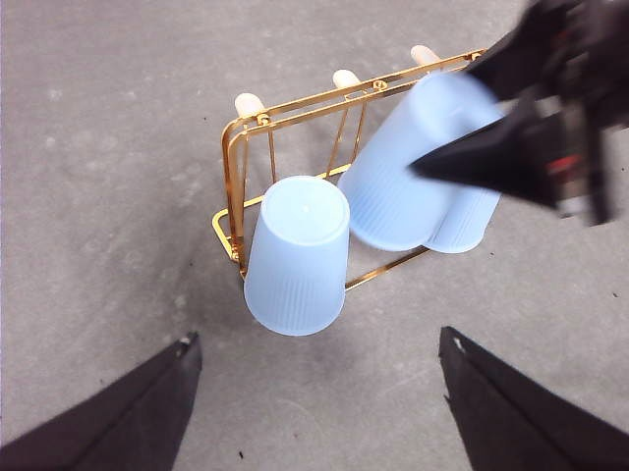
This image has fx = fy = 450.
Distance of pixel <180, 15> from the lens in cm? No need to be exact.
60 centimetres, roughly.
distance from pixel <434, 137> to pixel <488, 436> in cm? No need to be exact.
Best guess: 20 centimetres.
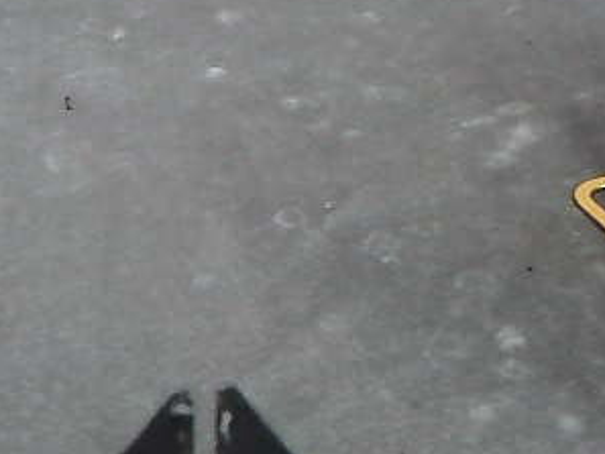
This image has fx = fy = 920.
Distance of pixel <333, 192> from the lens in cm? No need to be exact.
38 centimetres, roughly.
distance from pixel <357, 247> to pixel <229, 231> in cm? No need to be exact.
Best guess: 5 centimetres.
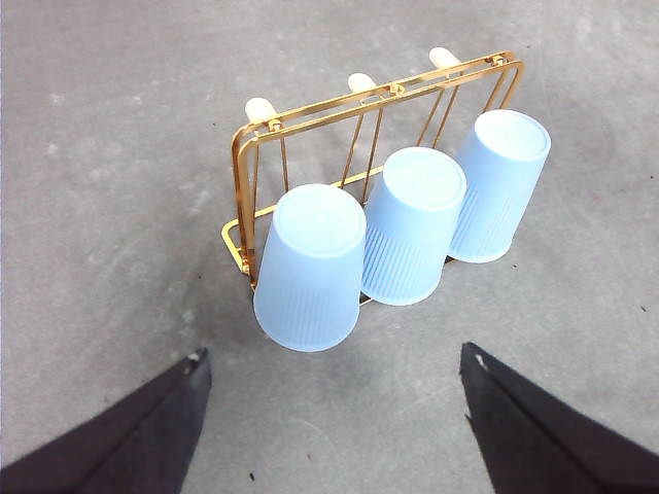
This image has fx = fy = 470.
Distance of pixel <340, 472> from the lens in cm? No need to be exact.
35 centimetres, roughly.
distance from pixel <353, 391> to pixel <79, 389> in cm? No need to be exact.
Best guess: 21 centimetres.
